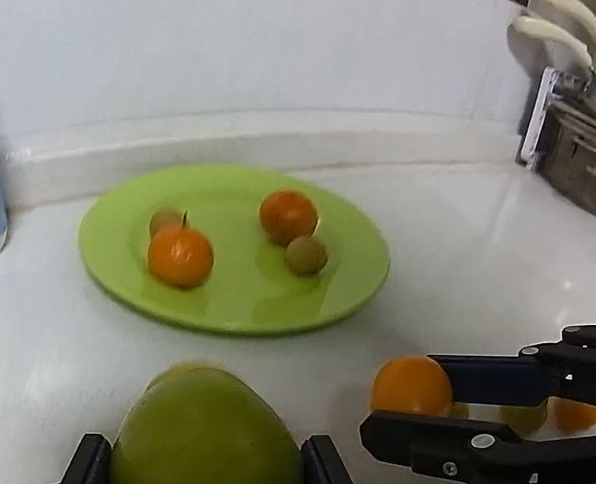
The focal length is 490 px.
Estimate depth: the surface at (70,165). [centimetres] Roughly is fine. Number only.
38
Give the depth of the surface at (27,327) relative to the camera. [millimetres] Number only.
249
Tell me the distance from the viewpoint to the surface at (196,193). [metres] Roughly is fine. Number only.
0.40
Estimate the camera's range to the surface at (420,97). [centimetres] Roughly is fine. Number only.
58
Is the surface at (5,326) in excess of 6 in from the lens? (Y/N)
Y.
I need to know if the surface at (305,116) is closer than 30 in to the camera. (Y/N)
Y.
